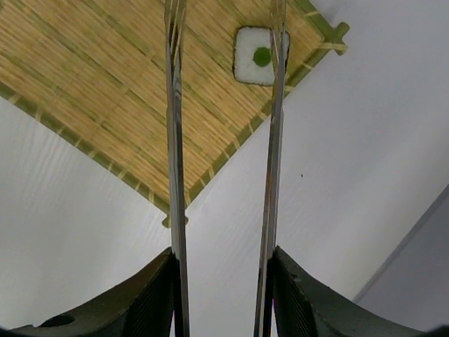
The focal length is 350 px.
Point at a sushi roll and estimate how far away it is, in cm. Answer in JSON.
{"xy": [253, 58], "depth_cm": 26.3}
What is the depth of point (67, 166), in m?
0.305
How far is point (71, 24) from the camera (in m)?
0.256
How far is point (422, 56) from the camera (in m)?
0.309
